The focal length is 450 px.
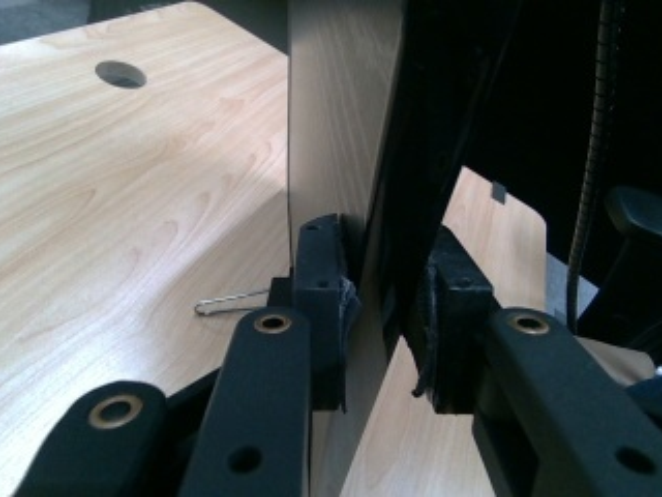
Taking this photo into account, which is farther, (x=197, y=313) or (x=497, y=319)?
(x=197, y=313)

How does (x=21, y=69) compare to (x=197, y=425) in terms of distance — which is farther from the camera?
(x=21, y=69)

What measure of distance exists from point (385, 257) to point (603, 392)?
3.9 cm

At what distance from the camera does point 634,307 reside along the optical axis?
22.12 inches

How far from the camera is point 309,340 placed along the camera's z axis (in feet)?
0.232

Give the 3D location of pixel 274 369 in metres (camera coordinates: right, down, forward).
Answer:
(-0.008, 0.017, 0.064)

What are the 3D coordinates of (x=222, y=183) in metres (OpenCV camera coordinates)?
(-0.100, -0.060, 0.414)

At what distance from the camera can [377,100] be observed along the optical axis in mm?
75

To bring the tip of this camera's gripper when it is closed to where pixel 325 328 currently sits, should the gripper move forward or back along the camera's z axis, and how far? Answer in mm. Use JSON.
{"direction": "back", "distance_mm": 31}

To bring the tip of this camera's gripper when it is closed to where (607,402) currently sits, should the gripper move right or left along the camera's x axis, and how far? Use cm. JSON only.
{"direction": "right", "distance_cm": 2.6}

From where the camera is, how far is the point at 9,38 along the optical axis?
142.7 centimetres

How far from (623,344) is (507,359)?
64.9cm

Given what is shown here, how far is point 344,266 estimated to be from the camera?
0.091 m

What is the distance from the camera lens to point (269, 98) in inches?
21.49

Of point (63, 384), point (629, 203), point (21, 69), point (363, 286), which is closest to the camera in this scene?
point (363, 286)

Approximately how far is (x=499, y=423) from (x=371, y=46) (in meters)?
0.068

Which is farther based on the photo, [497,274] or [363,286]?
[497,274]

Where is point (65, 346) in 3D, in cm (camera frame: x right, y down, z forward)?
(-15.9, 5.9, 26.5)

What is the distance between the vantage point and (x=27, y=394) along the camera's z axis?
241mm

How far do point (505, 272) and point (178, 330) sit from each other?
362mm

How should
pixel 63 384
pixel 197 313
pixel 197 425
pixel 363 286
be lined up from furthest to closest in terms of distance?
pixel 197 313 > pixel 63 384 > pixel 363 286 > pixel 197 425

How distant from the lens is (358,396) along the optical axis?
0.108 metres

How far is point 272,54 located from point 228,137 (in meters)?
0.226

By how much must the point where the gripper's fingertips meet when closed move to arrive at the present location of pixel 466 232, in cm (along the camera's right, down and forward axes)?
(14.9, -2.0, 41.3)

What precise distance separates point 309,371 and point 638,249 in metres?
0.578

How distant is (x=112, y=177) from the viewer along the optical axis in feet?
1.202

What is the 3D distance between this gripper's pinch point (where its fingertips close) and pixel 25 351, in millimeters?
241
